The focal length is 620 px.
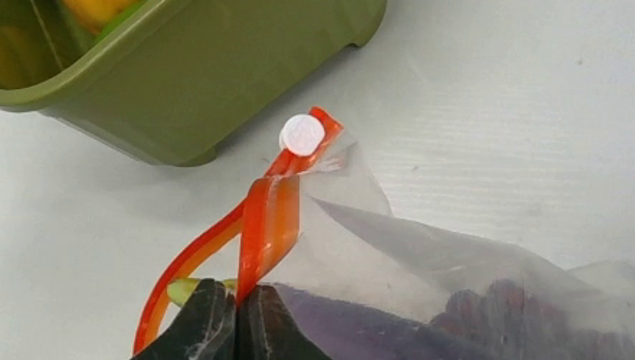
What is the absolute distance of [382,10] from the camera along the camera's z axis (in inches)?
17.79

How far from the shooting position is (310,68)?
1.421 feet

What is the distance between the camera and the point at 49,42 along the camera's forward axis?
0.498 metres

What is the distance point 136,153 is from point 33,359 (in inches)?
7.66

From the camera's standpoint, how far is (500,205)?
38.8 cm

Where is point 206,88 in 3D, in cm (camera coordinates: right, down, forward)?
(-6.9, -5.6, 38.2)

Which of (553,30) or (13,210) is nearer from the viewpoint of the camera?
(553,30)

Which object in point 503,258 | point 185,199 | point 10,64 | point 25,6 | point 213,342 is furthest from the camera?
point 25,6

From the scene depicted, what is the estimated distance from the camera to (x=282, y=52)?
39.9 cm

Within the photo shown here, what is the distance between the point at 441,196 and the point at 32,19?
358mm

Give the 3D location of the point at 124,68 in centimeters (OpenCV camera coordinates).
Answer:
(-10.4, -6.0, 32.7)

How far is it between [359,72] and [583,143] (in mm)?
154

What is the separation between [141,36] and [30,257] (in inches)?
10.97

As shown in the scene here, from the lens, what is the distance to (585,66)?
40.0 centimetres

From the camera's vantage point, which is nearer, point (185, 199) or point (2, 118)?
point (185, 199)

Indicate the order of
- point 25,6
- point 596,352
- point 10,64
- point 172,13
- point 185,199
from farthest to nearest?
point 25,6 → point 185,199 → point 10,64 → point 596,352 → point 172,13

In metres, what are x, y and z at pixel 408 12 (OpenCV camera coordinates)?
(0.062, -0.118, 0.457)

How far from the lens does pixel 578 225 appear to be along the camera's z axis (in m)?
0.369

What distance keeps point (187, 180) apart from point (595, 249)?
0.916 feet

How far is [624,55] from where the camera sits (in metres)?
0.395

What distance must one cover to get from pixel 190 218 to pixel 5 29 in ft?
0.635

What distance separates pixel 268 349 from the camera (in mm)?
101

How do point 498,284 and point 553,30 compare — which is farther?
point 553,30
